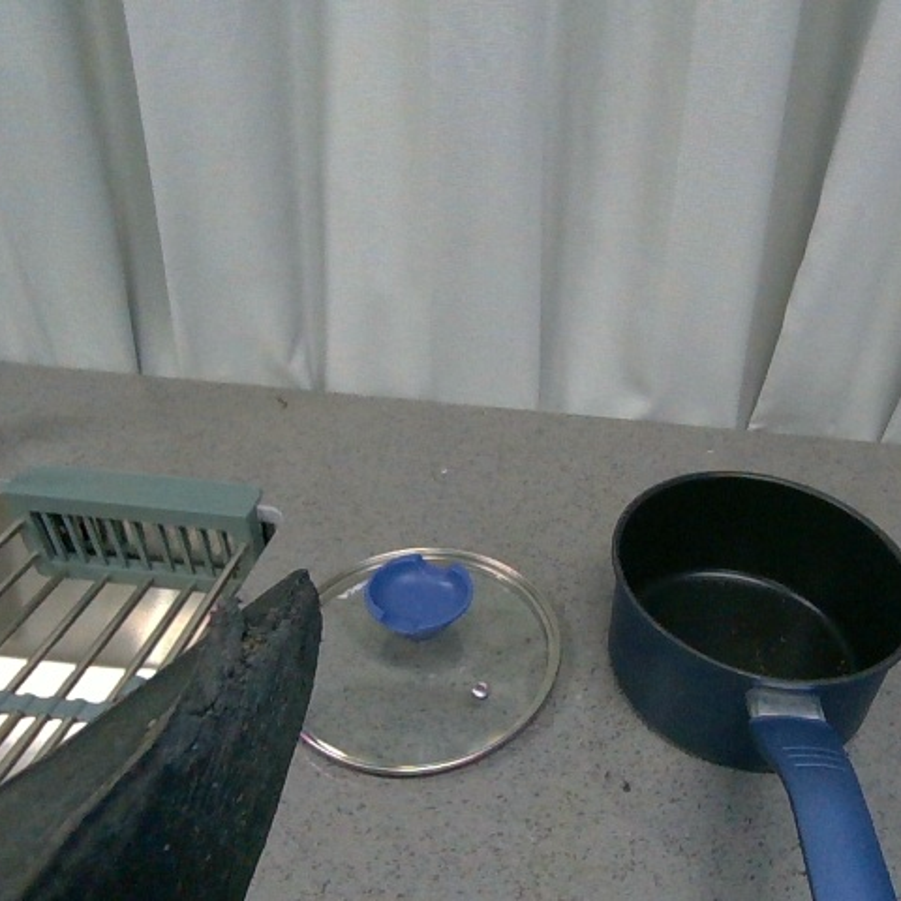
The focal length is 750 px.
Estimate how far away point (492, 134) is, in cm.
57.4
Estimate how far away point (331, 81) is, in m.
0.57
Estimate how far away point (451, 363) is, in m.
0.69
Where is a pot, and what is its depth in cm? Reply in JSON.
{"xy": [768, 605], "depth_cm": 50.4}
